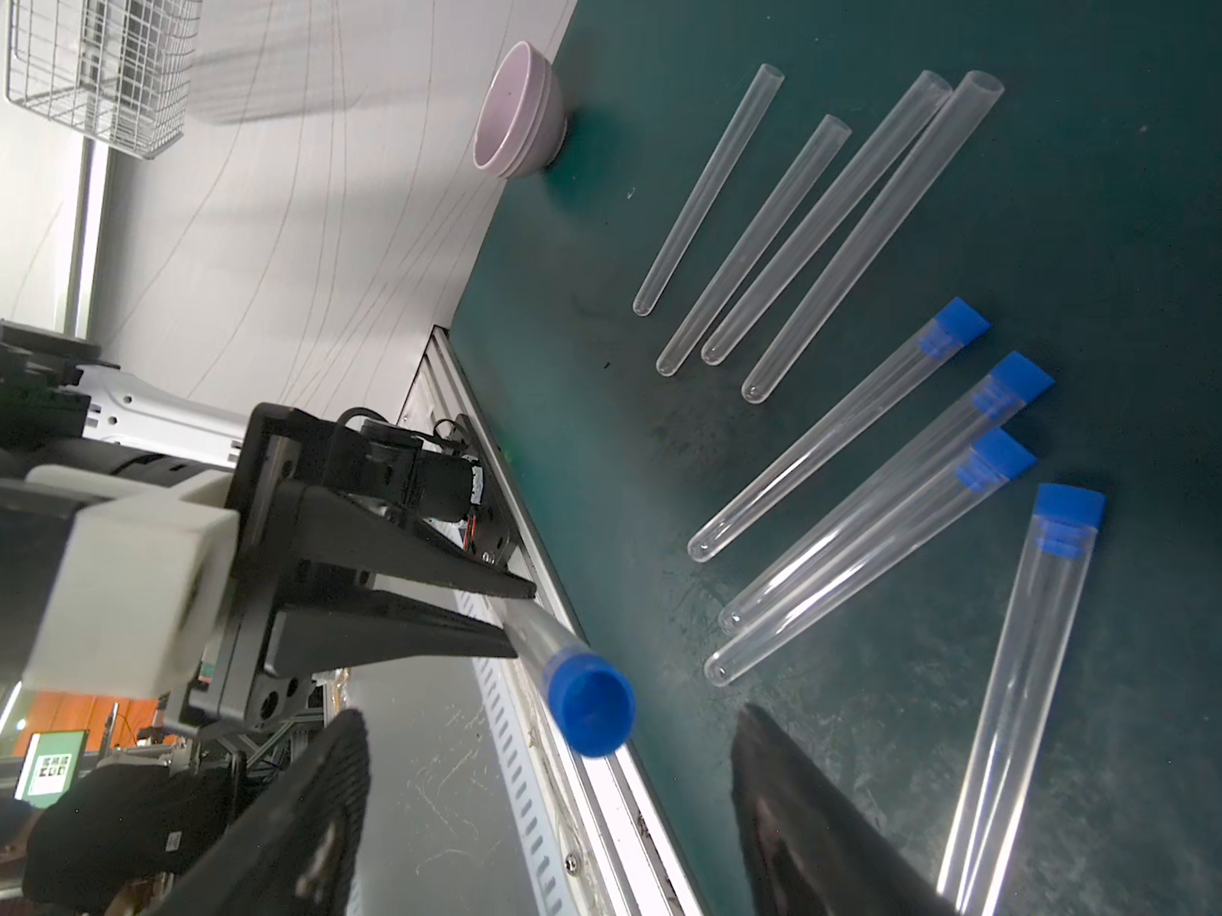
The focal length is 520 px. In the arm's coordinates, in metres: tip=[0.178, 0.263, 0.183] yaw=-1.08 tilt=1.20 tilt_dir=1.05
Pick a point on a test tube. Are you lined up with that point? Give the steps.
Test tube: pixel (1071, 507)
Going straight down, the gripper lands at: (608, 739)
Offset right in the image ≈ 0.060 m
Offset up in the image ≈ 0.060 m
Image right, in the arm's axes = (cos(yaw), sin(yaw)) = (cos(-1.08), sin(-1.08)) = (0.471, -0.882)
Image up, in the arm's axes = (-sin(yaw), cos(yaw)) = (0.882, 0.471)
Move = offset right × image right + offset up × image up = 0.060 × (0.471, -0.882) + 0.060 × (0.882, 0.471) = (0.081, -0.025) m
Target = tip + move = (0.178, 0.263) + (0.081, -0.025) = (0.259, 0.238) m
Distance to move = √(0.081² + (-0.025)²) = 0.085 m
Lined up (within 0.02 m)? 0.085 ≥ 0.02, so no
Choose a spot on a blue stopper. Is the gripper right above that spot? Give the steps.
Blue stopper: pixel (959, 319)
Going straight down, the gripper lands at: (608, 739)
Offset right in the image ≈ 0.052 m
Offset up in the image ≈ 0.135 m
Image right, in the arm's axes = (cos(yaw), sin(yaw)) = (cos(-1.08), sin(-1.08)) = (0.471, -0.882)
Image up, in the arm's axes = (-sin(yaw), cos(yaw)) = (0.882, 0.471)
Move = offset right × image right + offset up × image up = 0.052 × (0.471, -0.882) + 0.135 × (0.882, 0.471) = (0.144, 0.018) m
Target = tip + move = (0.178, 0.263) + (0.144, 0.018) = (0.322, 0.281) m
Distance to move = √(0.144² + 0.018²) = 0.145 m
Lined up (within 0.02 m)? 0.145 ≥ 0.02, so no
